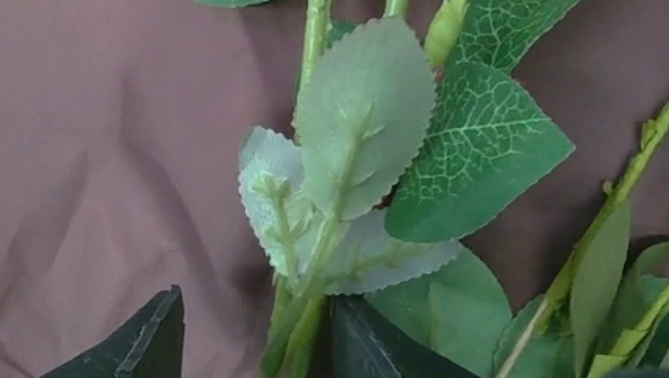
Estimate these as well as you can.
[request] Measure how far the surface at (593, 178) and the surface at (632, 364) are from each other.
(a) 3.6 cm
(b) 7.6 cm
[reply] a
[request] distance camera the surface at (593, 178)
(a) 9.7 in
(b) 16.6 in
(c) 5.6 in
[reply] c
